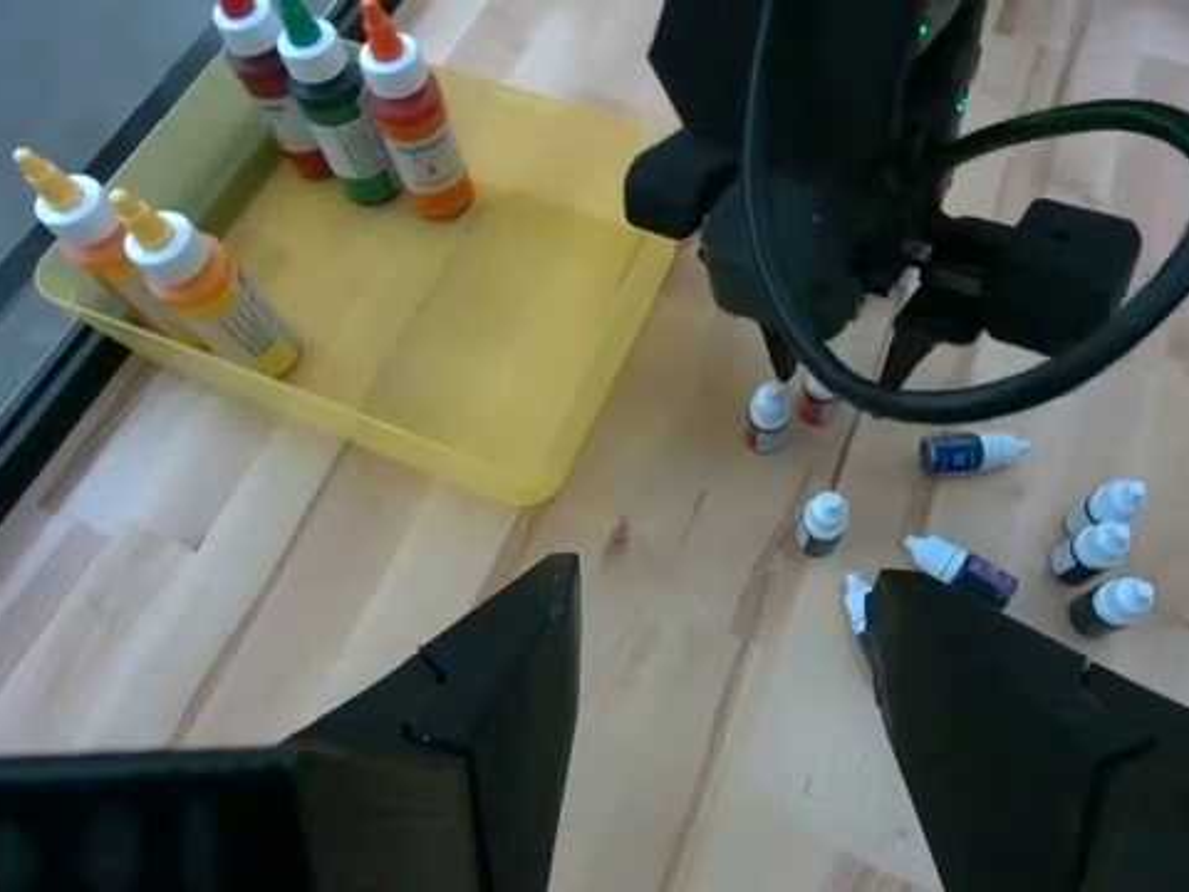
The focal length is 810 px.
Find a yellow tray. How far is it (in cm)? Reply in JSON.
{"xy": [469, 318], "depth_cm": 41.7}
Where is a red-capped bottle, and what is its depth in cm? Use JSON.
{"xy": [402, 87], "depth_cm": 36.5}
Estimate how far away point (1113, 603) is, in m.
0.313
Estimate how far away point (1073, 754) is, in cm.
6.3
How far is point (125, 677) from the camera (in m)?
0.347
